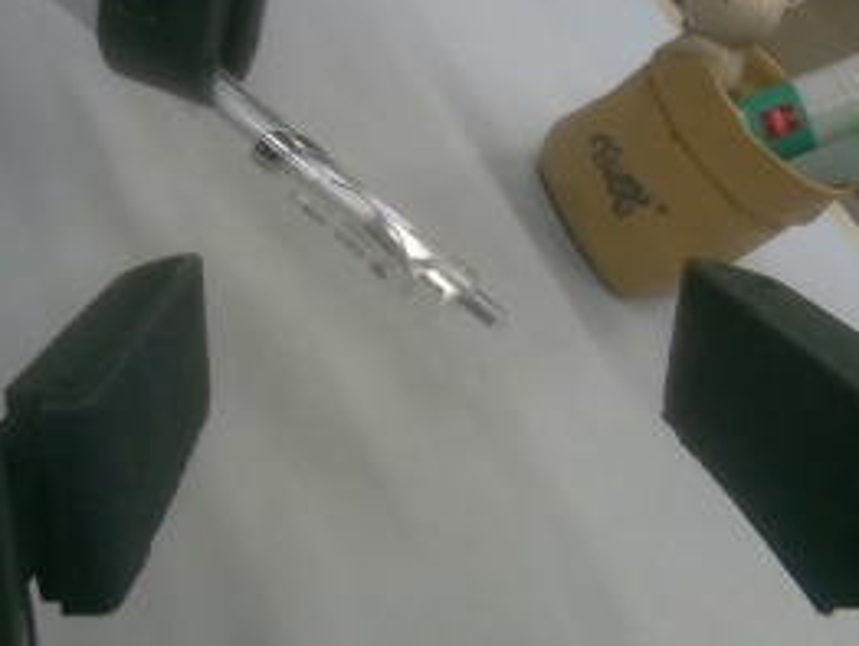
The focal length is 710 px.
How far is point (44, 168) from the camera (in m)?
0.179
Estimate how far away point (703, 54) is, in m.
0.228
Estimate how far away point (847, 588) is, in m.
0.070
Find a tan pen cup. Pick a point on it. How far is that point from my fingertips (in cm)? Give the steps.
Where the fingertips would meet: at (428, 308), depth ≈ 11.2 cm
Tan pen cup: at (670, 191), depth ≈ 23.7 cm
Forward = object depth - fingertip depth = 23.7 - 11.2 = 12.5 cm
Right of the fingertips ≈ 9.1 cm
Down from the fingertips ≈ -2.9 cm
Straight-line distance = sqrt(forward^2 + right^2 + down^2) = sqrt(12.5^2 + 9.1^2 + (-2.9)^2) = 15.7 cm
